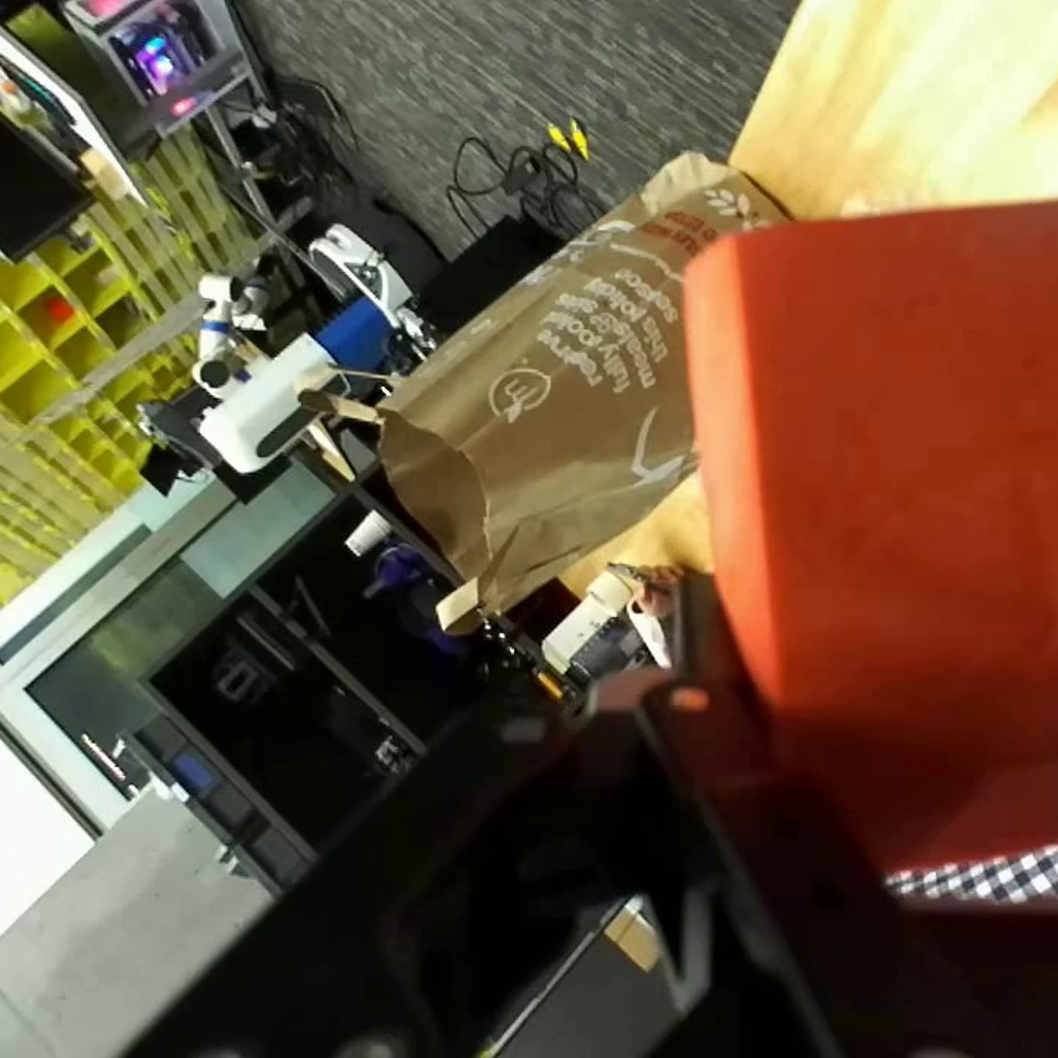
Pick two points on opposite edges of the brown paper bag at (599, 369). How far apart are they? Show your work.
Physical size ≈ 21.9 cm
Opposite edges: (527, 278), (684, 476)
Apparent size = √((684 − 527)² + (476 − 278)²) = 253 px
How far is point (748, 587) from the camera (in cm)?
12.2
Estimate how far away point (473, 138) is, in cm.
356.9
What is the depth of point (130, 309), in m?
4.987
